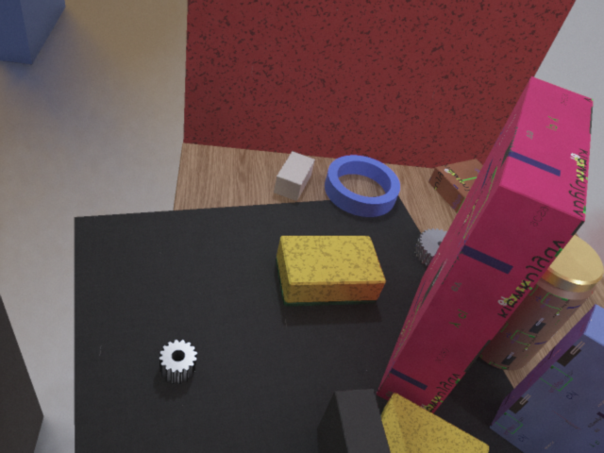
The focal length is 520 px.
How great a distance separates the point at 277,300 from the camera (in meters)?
0.568

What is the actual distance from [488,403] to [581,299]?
0.464 ft

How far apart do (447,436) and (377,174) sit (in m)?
0.387

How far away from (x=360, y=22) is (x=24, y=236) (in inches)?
53.73

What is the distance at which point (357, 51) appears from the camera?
2.774 feet

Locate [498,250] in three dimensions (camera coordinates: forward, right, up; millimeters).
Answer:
(350, 132, -16)

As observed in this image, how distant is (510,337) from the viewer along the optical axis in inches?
20.42

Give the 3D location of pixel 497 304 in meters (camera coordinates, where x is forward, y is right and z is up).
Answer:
(0.377, 0.142, -0.056)

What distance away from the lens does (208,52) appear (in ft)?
2.715

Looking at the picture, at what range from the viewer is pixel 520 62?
88.3cm

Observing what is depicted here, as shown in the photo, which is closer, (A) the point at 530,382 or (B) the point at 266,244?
(A) the point at 530,382

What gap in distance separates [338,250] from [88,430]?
30.1cm

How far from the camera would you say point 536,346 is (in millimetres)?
522

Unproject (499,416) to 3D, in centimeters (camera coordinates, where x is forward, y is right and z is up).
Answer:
(49.5, 18.8, -18.1)

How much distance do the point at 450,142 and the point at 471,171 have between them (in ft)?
0.801

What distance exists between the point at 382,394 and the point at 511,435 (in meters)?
0.126

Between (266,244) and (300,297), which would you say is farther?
(266,244)

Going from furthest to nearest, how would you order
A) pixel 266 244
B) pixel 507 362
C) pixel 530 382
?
pixel 266 244 > pixel 507 362 > pixel 530 382

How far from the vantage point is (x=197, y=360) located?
50.0 centimetres

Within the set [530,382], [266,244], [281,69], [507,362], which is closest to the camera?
[530,382]

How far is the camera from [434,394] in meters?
0.470

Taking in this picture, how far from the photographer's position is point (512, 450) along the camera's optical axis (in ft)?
1.623
